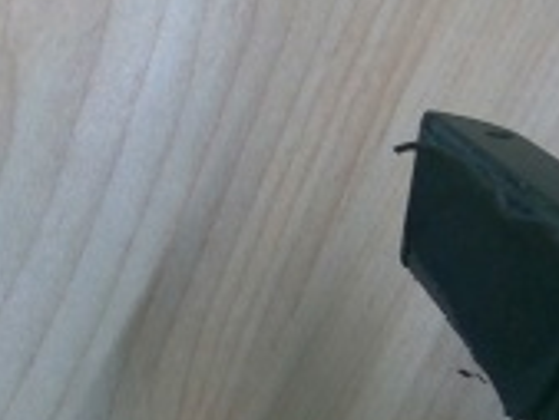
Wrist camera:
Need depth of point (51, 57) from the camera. From where the picture was taken, point (51, 57) is about 14.9 cm away.
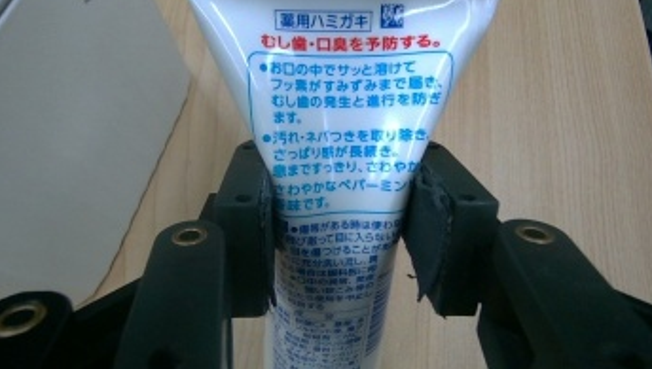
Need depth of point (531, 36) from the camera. From where the picture was taken, point (531, 36) is about 22.9 cm away.
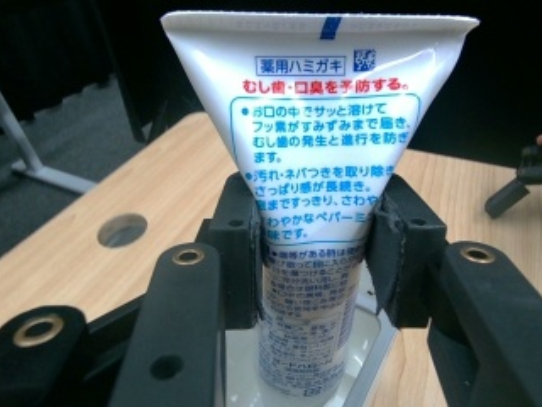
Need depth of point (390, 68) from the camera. From where the picture was taken, point (390, 68) is about 8.2 cm away.
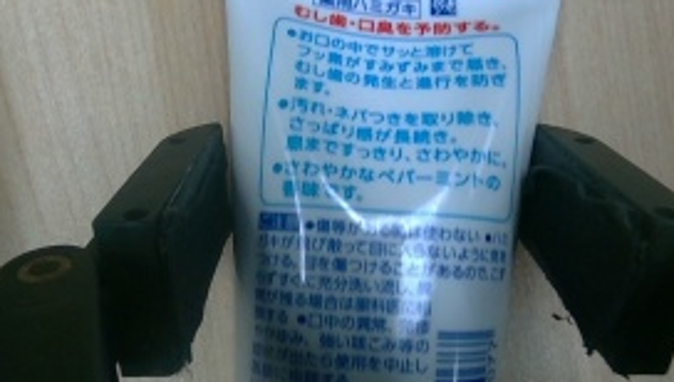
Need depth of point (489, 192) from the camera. From where the picture was taken, point (489, 192) is about 8.5 cm away.
